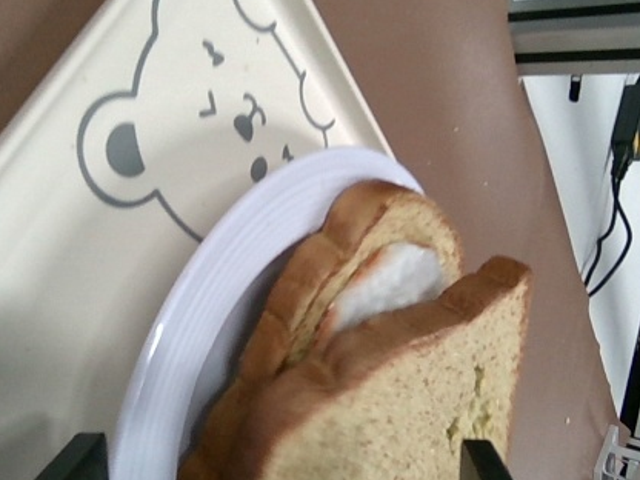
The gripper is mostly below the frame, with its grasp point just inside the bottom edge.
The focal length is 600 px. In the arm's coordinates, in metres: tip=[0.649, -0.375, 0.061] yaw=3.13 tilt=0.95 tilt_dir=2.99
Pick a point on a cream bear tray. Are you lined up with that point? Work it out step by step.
Cream bear tray: at (13, 300)
Spot straight below the gripper: (243, 453)
Error right in the image: about -0.037 m
Error up in the image: about 0.048 m
Image right, in the arm's axes = (cos(yaw), sin(yaw)) = (cos(3.13), sin(3.13)) = (-1.000, 0.012)
Image up, in the arm's axes = (-sin(yaw), cos(yaw)) = (-0.012, -1.000)
Move = error right * image right + error up * image up = -0.037 * (-1.000, 0.012) + 0.048 * (-0.012, -1.000) = (0.036, -0.048) m
Goal = tip + move = (0.649, -0.375) + (0.036, -0.048) = (0.685, -0.423) m
Length of the move = sqrt(0.036^2 + (-0.048)^2) = 0.060 m
Lined up (within 0.02 m)? 0.060 >= 0.02, so no
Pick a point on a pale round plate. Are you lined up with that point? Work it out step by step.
Pale round plate: at (157, 439)
Spot straight below the gripper: (243, 453)
Error right in the image: about -0.016 m
Error up in the image: about 0.007 m
Image right, in the arm's axes = (cos(yaw), sin(yaw)) = (cos(3.13), sin(3.13)) = (-1.000, 0.012)
Image up, in the arm's axes = (-sin(yaw), cos(yaw)) = (-0.012, -1.000)
Move = error right * image right + error up * image up = -0.016 * (-1.000, 0.012) + 0.007 * (-0.012, -1.000) = (0.016, -0.007) m
Goal = tip + move = (0.649, -0.375) + (0.016, -0.007) = (0.665, -0.382) m
Length of the move = sqrt(0.016^2 + (-0.007)^2) = 0.017 m
Lined up (within 0.02 m)? 0.017 < 0.02, so yes
